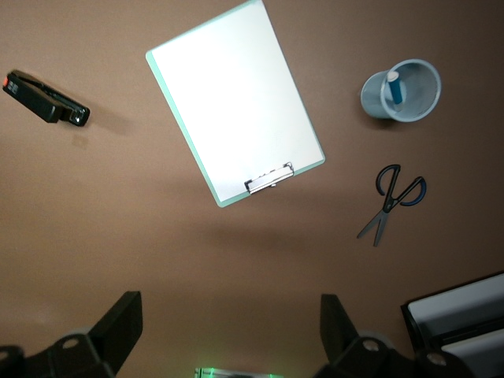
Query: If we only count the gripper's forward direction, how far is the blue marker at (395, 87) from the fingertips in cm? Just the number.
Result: 32.8
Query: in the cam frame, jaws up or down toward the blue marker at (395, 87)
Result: up
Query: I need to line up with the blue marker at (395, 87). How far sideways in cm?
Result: 23.3 right
